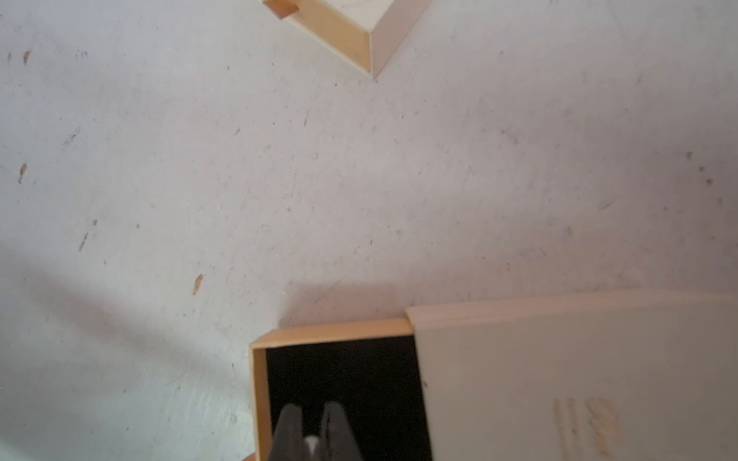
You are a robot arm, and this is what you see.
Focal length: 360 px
**Question:** how far the surface at x=518, y=397 from the surface at x=536, y=197
A. 36 mm
B. 75 mm
C. 52 mm
**Answer:** B

**Question:** Is the gap between the camera and the surface at x=536, y=197 smaller than 400 mm?
A. Yes
B. No
**Answer:** A

**Question:** i need the depth for the surface at x=730, y=66
A. 227 mm
B. 162 mm
**Answer:** B

**Question:** Please report the distance between the lens and the surface at x=380, y=383.
A. 64 mm
B. 126 mm
**Answer:** B

**Question:** What depth does the camera see the surface at x=119, y=445 at?
A. 152 mm
B. 99 mm
**Answer:** A

**Question:** Tell me if the surface at x=702, y=194 is farther away than the surface at x=518, y=397.
A. Yes
B. No
**Answer:** A

